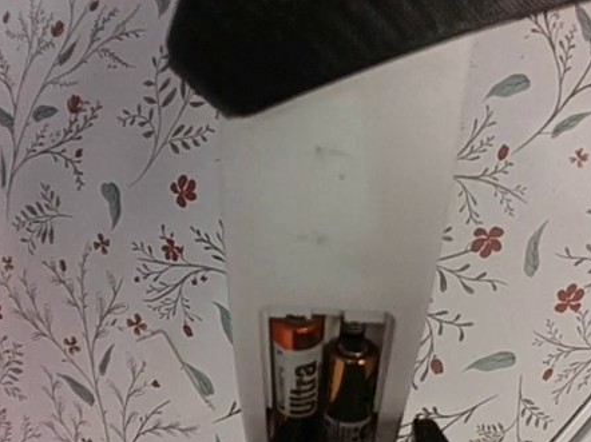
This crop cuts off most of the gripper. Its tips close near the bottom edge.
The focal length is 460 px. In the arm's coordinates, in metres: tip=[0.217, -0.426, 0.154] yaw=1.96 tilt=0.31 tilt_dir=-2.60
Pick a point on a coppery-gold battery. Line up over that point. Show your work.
Coppery-gold battery: at (350, 355)
Going straight down, the gripper lands at: (358, 441)
Gap right in the image ≈ -0.001 m
Gap up in the image ≈ 0.025 m
Image right, in the arm's axes = (cos(yaw), sin(yaw)) = (cos(1.96), sin(1.96)) = (-0.379, 0.925)
Image up, in the arm's axes = (-sin(yaw), cos(yaw)) = (-0.925, -0.379)
Move = gap right · image right + gap up · image up = -0.001 · (-0.379, 0.925) + 0.025 · (-0.925, -0.379) = (-0.023, -0.010) m
Target = tip + move = (0.217, -0.426) + (-0.023, -0.010) = (0.194, -0.436) m
Distance to move = √((-0.023)² + (-0.010)²) = 0.025 m
Lined up already (within 0.02 m)? 0.025 ≥ 0.02, so no
